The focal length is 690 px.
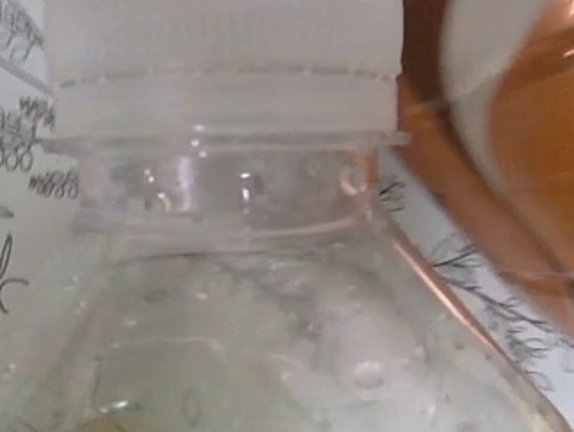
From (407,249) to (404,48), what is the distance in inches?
2.00

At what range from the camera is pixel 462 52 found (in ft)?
0.272

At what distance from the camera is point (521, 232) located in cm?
10.0

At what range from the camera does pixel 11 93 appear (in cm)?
11.4

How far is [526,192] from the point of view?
9.3 centimetres

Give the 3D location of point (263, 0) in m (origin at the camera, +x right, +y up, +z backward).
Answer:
(-0.003, 0.024, -0.079)

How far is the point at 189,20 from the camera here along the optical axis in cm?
8.0

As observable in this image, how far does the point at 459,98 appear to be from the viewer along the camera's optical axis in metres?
0.088

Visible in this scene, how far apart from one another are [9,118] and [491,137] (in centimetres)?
7.7

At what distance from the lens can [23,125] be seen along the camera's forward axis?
11.5 cm

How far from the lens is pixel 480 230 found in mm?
108

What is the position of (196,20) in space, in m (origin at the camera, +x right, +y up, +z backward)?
(-0.010, 0.022, -0.080)

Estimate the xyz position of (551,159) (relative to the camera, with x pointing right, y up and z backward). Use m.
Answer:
(0.032, 0.007, -0.087)

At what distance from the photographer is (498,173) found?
9.3 centimetres
